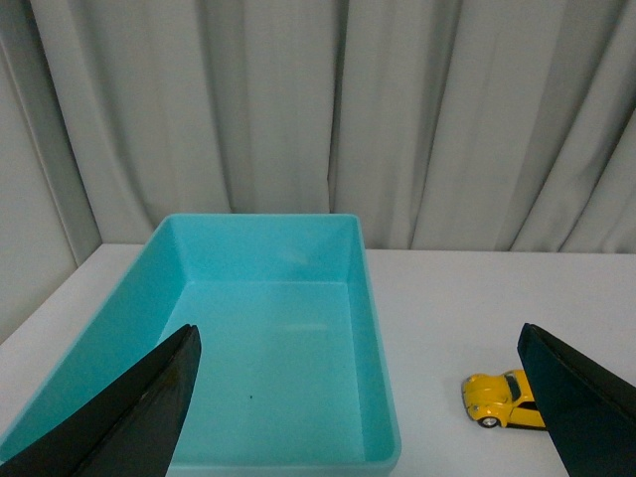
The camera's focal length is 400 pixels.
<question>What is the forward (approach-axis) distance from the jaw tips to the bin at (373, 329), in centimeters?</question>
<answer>Around 16.3 cm.</answer>
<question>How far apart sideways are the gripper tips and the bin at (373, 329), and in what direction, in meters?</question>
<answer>Right by 0.036 m.</answer>
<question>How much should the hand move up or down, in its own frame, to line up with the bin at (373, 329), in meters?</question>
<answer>Down by 0.148 m.</answer>
